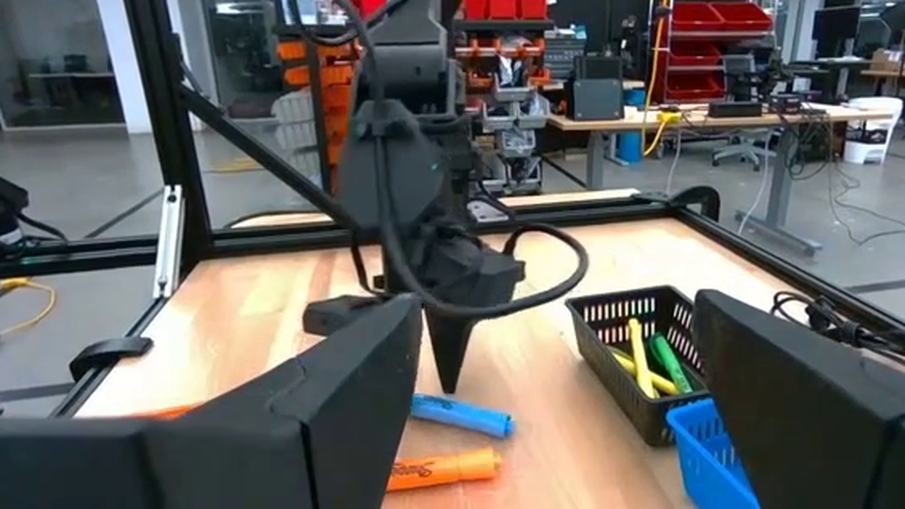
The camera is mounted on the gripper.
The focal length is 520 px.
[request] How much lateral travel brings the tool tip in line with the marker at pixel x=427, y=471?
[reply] left: 61 millimetres
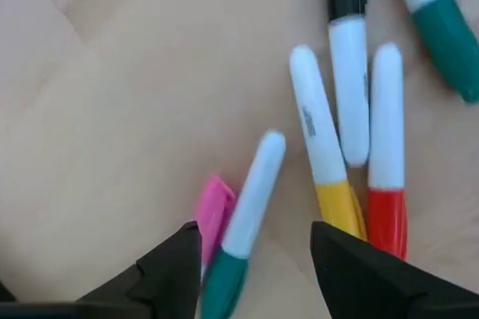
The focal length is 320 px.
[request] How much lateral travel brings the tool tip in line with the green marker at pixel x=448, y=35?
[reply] right: 68 millimetres
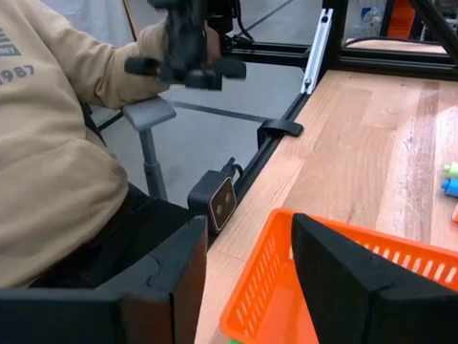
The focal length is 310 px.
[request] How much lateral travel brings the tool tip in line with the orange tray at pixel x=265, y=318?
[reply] right: 28 millimetres
